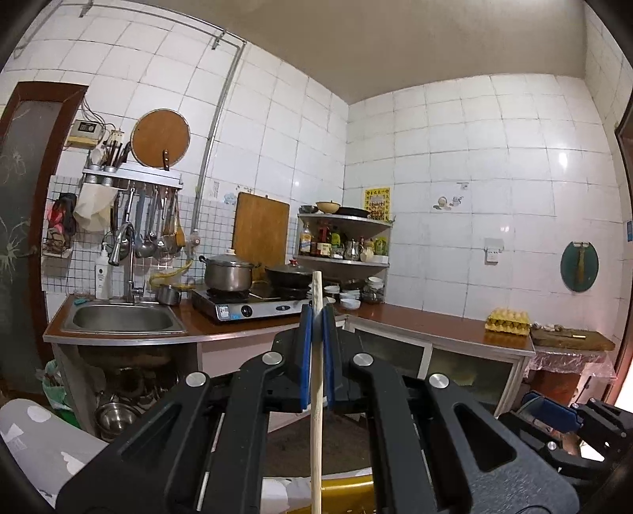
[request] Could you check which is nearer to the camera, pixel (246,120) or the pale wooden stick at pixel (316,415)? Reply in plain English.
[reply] Comparing pixel (246,120) and the pale wooden stick at pixel (316,415), the smaller distance from the camera belongs to the pale wooden stick at pixel (316,415).
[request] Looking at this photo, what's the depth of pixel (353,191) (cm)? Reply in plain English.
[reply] The range from the camera to pixel (353,191) is 221.9 cm.
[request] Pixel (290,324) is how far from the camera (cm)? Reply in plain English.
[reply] The distance from the camera to pixel (290,324) is 113.7 cm.
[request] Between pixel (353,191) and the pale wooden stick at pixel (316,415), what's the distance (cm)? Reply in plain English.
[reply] Pixel (353,191) and the pale wooden stick at pixel (316,415) are 224.6 cm apart.
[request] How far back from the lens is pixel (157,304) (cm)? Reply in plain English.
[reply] In camera coordinates, pixel (157,304) has a depth of 104.1 cm.
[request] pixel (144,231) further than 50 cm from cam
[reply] Yep
